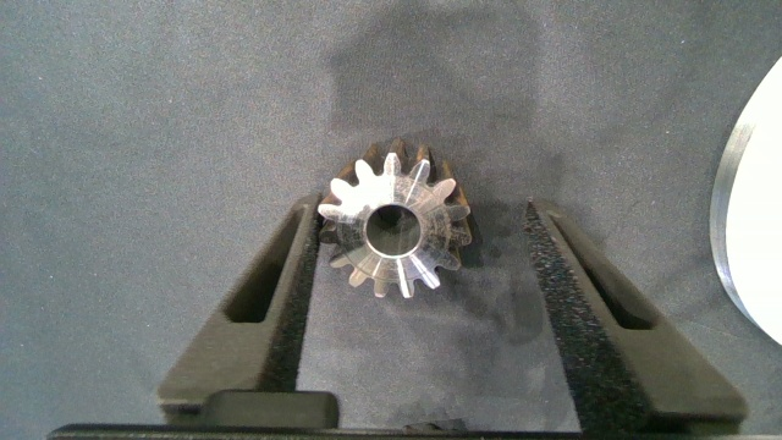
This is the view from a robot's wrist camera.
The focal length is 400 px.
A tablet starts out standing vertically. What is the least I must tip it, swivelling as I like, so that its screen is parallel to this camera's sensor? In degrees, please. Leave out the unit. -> 70
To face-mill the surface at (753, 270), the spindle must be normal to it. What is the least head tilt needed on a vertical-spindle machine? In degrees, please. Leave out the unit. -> 0
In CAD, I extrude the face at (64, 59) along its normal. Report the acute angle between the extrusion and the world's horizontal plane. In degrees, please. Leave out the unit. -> 90
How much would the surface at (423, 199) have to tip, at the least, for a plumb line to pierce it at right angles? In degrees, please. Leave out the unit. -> 13
